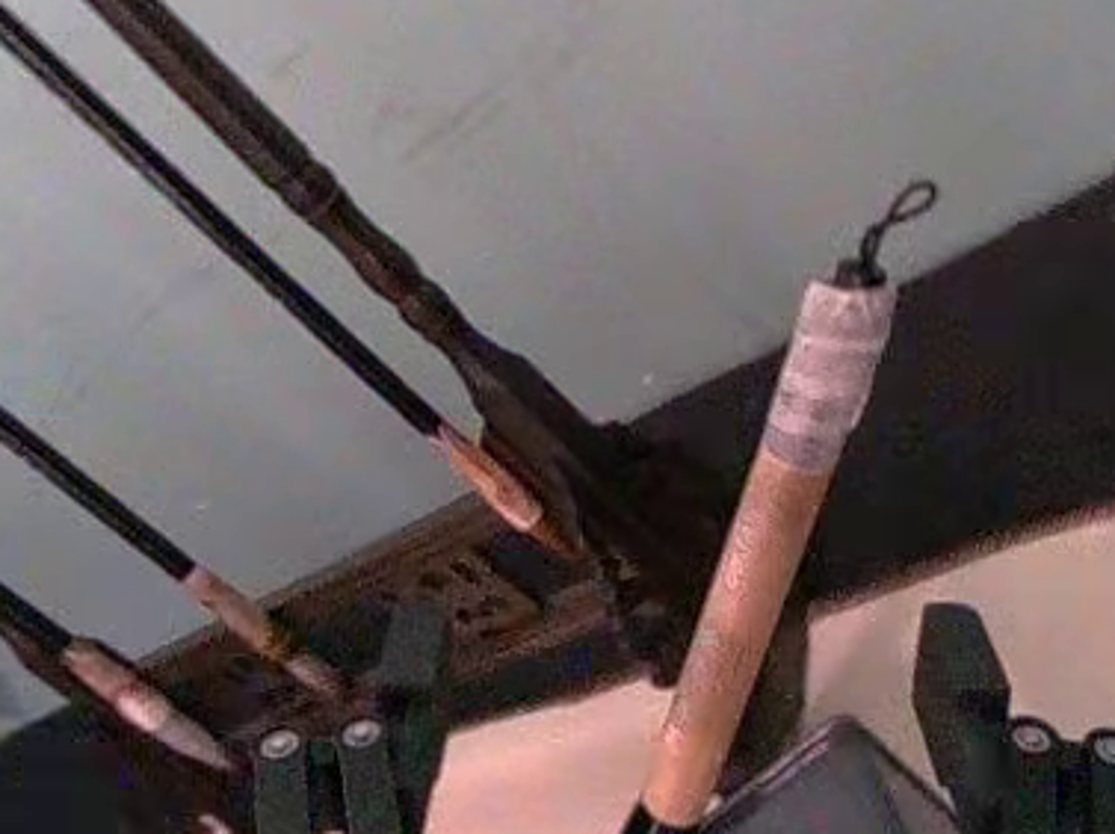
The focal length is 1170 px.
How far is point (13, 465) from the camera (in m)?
0.675
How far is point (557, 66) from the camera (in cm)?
44.9
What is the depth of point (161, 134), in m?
0.505
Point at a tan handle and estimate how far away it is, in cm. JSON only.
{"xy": [743, 551], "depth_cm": 20.6}
